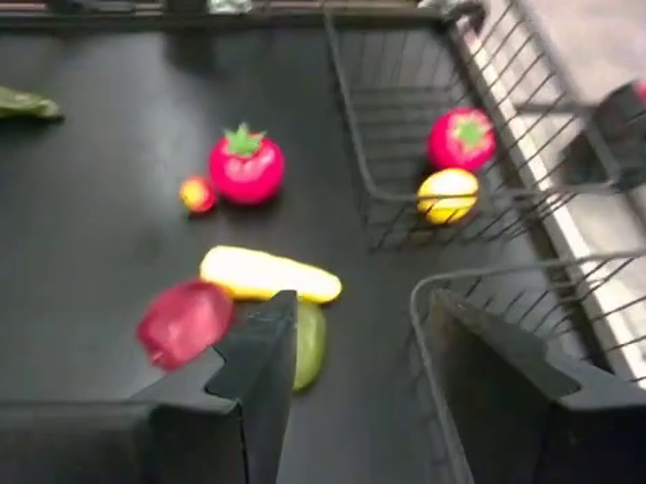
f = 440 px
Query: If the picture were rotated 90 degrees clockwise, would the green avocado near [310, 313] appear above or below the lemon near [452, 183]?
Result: above
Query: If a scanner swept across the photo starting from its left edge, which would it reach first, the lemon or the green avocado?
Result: the green avocado
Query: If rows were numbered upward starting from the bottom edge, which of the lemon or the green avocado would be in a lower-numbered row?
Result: the green avocado
